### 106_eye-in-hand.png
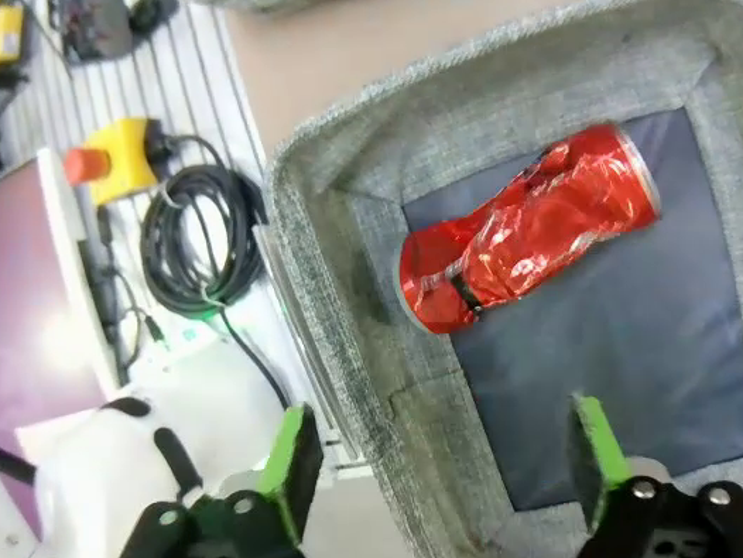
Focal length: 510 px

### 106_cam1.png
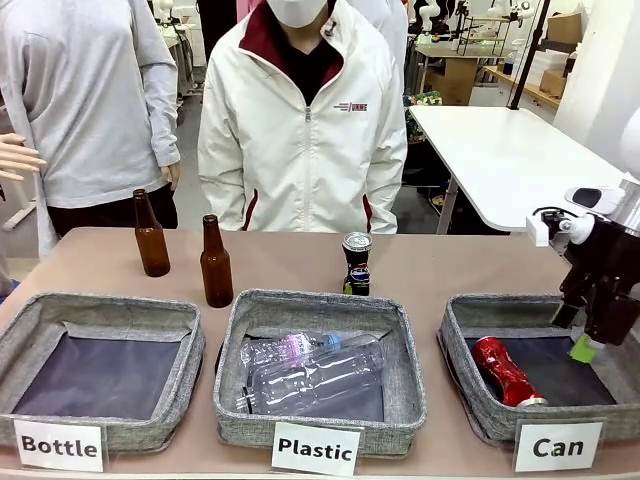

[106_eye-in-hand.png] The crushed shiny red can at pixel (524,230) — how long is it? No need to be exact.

Approximately 13 centimeters

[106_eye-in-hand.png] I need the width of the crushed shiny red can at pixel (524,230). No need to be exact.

Approximately 5 centimeters

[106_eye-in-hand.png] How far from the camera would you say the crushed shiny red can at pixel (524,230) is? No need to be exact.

Approximately 23 centimeters

